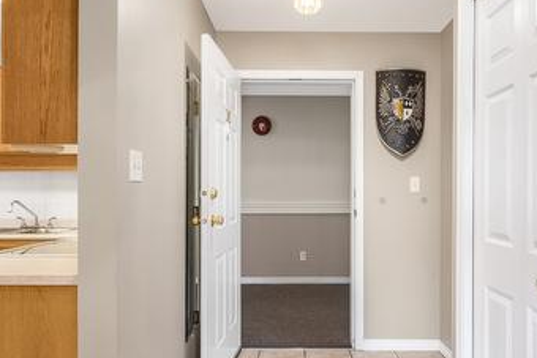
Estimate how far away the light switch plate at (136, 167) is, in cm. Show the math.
Edges: (136, 149), (136, 182)
Physical size ≈ 11.9 cm
Size in the image = 182 - 149 = 33 px
Focal length ≈ 460 px
Distance = focal length · physical size / size in the image = 460 · 11.9 / 33 = 165.9 cm
